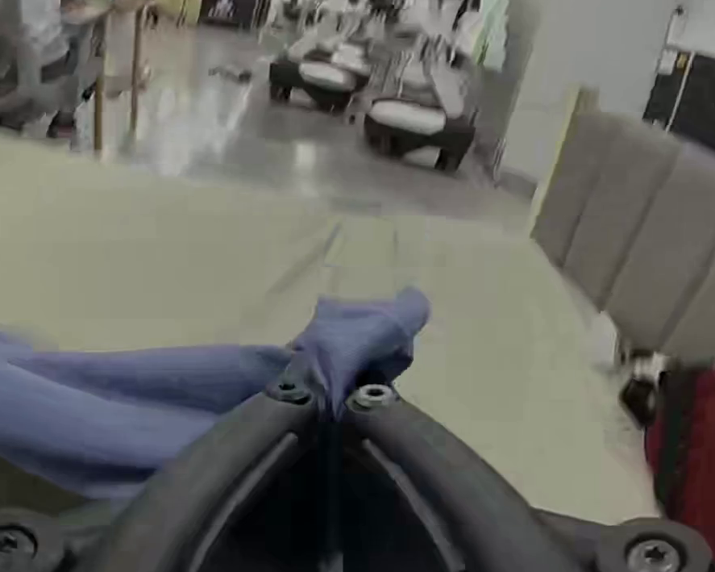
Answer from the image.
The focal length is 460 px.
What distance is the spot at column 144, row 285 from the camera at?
22.5 inches.
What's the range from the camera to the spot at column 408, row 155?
111.4 inches.
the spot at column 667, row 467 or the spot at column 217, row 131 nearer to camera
The spot at column 667, row 467.
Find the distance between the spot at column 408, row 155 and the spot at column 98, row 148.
73.0 inches.
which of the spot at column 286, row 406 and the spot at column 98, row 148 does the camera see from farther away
The spot at column 98, row 148.
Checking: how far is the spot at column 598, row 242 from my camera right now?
32.0 inches.
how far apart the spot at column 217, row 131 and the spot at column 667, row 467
108.7 inches.
